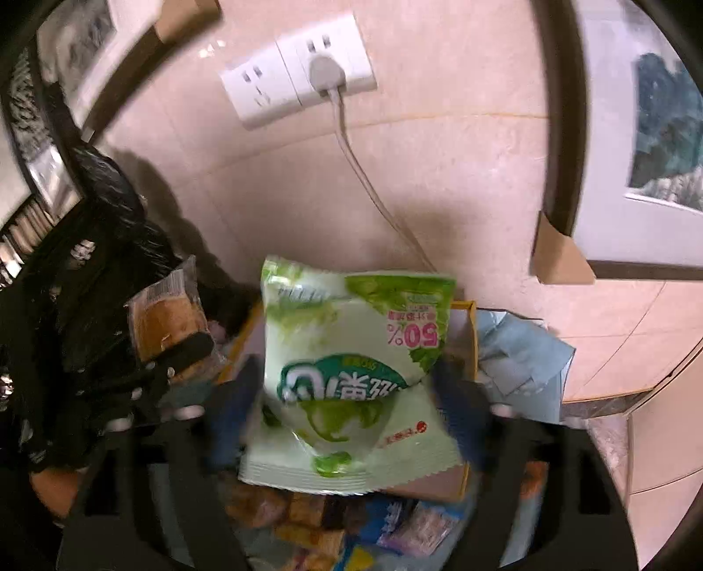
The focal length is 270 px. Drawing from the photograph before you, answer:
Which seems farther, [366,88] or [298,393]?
[366,88]

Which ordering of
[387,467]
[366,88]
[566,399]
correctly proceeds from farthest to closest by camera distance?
[566,399] → [366,88] → [387,467]

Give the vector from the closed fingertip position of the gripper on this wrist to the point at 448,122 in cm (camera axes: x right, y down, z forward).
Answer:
(9.9, -20.1, 9.2)

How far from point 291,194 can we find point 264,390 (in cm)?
30.1

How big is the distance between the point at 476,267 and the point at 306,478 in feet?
1.12

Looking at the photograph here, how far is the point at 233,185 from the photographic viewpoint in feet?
1.15

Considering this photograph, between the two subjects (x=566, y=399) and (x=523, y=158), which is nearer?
(x=523, y=158)

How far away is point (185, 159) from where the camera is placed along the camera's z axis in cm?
33.0

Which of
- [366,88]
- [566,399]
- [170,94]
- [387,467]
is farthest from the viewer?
[566,399]

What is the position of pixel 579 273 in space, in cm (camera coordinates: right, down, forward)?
(27.6, -1.6, 23.5)

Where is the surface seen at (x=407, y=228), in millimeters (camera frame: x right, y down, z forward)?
(75, -76, 336)

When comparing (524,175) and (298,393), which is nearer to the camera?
(298,393)

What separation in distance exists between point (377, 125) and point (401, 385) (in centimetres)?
25.4

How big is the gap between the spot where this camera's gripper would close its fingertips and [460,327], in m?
0.26

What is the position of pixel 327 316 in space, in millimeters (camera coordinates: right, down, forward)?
(-7, 10, 96)

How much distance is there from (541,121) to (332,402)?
0.30m

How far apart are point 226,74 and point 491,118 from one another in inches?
11.57

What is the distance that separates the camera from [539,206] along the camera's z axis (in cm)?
24.9

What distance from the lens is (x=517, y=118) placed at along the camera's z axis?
0.19m

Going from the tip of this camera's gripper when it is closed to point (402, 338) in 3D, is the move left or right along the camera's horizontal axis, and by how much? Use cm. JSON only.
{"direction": "right", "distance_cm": 1.9}

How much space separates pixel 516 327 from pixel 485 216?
0.18 m

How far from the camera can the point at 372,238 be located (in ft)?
1.20

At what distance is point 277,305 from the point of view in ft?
0.33

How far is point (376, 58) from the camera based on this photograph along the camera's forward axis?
0.19 meters

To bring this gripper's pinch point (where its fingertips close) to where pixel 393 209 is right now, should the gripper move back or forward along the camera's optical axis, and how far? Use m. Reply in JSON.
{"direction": "forward", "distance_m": 0.191}

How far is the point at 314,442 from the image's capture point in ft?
0.30

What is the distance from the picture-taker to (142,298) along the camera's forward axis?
0.16 meters
